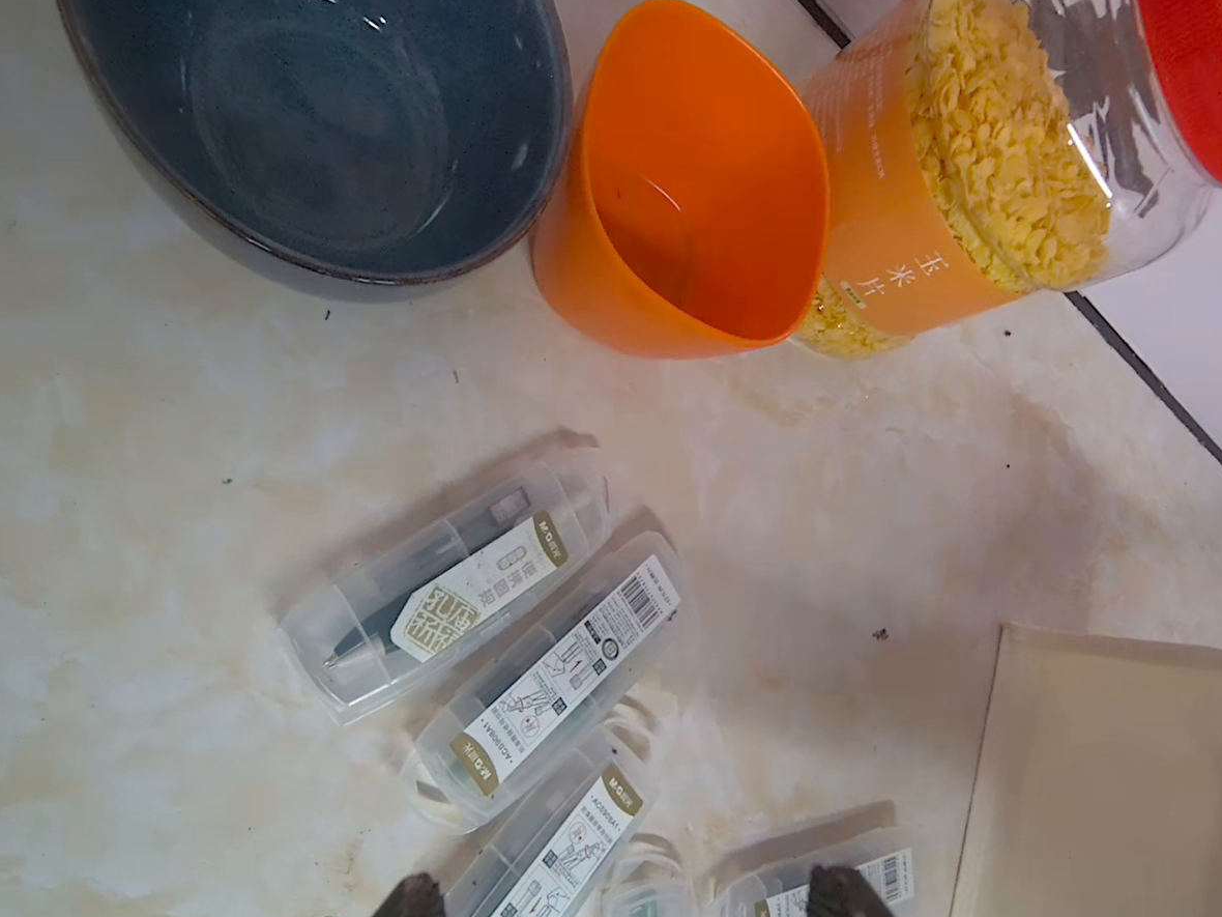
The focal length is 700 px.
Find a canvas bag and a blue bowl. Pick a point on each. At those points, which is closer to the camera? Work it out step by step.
Canvas bag: pixel (1167, 912), depth: about 33.4 cm
Blue bowl: pixel (332, 79), depth: about 24.8 cm
Depths: 24.8 < 33.4
Closer to the camera: blue bowl
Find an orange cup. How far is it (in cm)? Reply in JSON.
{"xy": [677, 248], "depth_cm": 33.3}
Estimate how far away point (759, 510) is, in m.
0.36
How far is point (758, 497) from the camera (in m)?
0.35
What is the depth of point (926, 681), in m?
0.41
